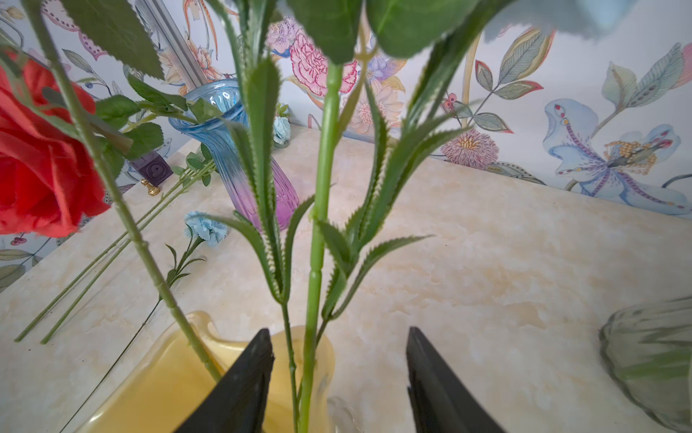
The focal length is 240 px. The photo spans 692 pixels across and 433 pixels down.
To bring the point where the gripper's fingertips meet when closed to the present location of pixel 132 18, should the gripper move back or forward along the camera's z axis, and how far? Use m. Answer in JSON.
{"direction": "forward", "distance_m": 0.027}

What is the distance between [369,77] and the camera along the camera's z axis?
16.93 inches

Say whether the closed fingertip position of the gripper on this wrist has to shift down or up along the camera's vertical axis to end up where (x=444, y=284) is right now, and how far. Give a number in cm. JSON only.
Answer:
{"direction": "down", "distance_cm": 4.8}

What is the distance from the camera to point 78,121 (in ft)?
0.32

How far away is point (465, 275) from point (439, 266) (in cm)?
3.5

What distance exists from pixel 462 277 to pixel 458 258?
0.03 m

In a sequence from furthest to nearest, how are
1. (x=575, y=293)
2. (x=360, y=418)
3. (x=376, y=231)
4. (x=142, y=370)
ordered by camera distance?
(x=575, y=293)
(x=360, y=418)
(x=142, y=370)
(x=376, y=231)

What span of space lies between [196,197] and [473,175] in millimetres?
569

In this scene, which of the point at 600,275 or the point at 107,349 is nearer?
the point at 600,275

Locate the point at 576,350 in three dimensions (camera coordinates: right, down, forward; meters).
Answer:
(0.263, 0.147, 0.267)

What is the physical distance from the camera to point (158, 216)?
530 millimetres

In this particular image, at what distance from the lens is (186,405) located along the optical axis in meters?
0.13

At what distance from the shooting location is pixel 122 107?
0.18m

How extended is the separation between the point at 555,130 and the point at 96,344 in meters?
0.75

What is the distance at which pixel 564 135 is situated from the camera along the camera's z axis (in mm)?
340

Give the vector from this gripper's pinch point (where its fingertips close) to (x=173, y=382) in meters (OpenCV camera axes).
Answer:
(-0.085, 0.033, 0.029)

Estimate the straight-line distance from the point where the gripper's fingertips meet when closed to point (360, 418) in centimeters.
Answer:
24.2

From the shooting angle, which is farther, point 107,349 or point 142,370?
point 107,349

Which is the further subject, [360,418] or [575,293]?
[575,293]

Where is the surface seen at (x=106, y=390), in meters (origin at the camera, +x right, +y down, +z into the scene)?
(-0.323, 0.238, 0.337)

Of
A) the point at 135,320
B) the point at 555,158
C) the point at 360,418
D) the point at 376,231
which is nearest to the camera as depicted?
the point at 376,231

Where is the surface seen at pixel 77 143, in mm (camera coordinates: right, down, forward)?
(-128, -29, 118)

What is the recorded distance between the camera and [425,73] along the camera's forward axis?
6.8 centimetres

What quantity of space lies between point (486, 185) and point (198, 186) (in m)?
0.60

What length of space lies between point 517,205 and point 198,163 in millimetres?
611

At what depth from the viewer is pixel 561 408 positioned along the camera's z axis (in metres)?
0.24

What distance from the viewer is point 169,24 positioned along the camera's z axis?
2.012ft
